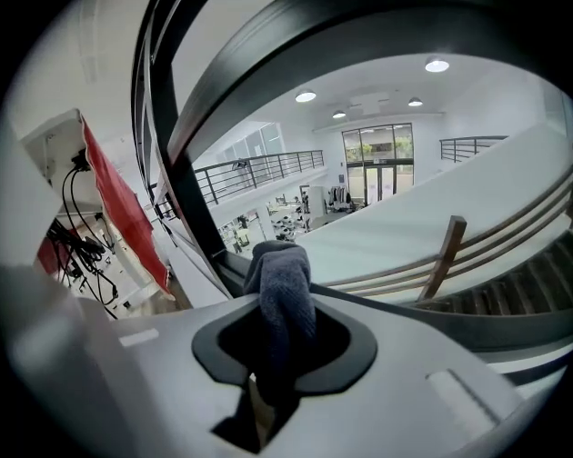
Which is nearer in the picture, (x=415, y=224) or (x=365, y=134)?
(x=415, y=224)

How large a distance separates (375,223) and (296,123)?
5584 mm

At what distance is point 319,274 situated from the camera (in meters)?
2.332

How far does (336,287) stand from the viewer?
221.4 cm

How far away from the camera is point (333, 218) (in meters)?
7.309

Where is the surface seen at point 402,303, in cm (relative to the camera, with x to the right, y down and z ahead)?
(169.7, 111.6, 151.8)

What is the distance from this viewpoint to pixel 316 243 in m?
2.062

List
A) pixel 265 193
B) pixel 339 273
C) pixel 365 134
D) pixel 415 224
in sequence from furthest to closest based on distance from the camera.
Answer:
pixel 365 134, pixel 265 193, pixel 339 273, pixel 415 224

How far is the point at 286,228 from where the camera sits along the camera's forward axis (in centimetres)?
498.1

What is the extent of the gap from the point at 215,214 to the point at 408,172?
7.980 m

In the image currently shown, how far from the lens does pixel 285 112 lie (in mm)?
3958

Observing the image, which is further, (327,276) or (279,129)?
(279,129)

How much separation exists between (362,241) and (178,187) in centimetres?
179.1

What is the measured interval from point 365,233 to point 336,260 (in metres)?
0.649

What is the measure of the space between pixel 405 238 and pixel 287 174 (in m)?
4.493

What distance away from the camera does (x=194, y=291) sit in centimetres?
61.8

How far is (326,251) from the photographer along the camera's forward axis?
199.2 cm

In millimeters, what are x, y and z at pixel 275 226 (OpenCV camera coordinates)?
(-386, -78, 4660)

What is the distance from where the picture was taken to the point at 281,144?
182.95 inches

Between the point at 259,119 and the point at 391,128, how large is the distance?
19.044 ft

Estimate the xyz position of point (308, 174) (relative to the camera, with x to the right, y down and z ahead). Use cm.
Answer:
(91.3, -222.7, 538.8)

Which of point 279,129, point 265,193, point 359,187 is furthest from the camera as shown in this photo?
point 359,187

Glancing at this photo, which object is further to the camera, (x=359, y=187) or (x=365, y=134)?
(x=359, y=187)
